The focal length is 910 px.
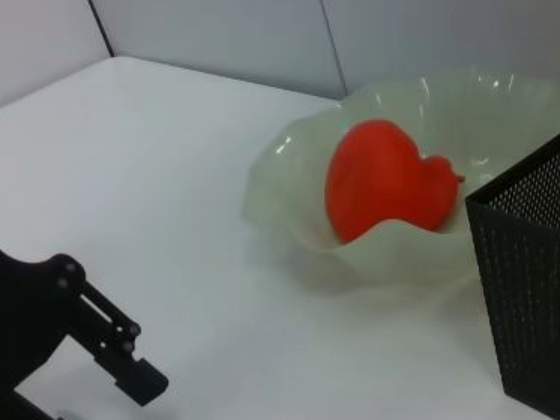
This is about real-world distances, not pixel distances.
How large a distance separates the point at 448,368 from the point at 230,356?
129 millimetres

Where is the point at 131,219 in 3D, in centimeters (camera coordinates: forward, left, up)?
(70.5, 11.2, -0.7)

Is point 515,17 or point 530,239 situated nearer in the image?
point 530,239

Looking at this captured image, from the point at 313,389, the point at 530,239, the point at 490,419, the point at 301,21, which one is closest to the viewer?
the point at 530,239

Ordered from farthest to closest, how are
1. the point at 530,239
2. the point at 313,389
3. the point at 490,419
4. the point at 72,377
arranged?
the point at 72,377
the point at 313,389
the point at 490,419
the point at 530,239

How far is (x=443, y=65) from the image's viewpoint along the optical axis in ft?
2.261

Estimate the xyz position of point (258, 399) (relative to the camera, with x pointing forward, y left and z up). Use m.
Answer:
(0.478, 0.011, -0.099)

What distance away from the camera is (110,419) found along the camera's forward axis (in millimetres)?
502

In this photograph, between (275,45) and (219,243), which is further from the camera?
(275,45)

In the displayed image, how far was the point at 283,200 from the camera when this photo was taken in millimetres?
588

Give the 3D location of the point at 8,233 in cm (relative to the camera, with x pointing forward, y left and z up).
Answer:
(74.4, 21.2, -1.8)

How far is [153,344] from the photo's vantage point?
0.551 meters

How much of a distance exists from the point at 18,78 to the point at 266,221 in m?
0.583

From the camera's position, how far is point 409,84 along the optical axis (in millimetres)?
639

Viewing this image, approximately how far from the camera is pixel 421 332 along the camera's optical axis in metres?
0.485

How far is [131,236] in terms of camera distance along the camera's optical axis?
0.680 meters

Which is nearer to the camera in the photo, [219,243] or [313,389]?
[313,389]

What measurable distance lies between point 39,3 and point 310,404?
711 mm

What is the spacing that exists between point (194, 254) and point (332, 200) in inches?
4.55

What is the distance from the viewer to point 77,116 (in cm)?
93.9

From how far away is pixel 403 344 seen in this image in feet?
1.578

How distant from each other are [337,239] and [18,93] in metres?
0.585

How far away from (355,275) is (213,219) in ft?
0.505
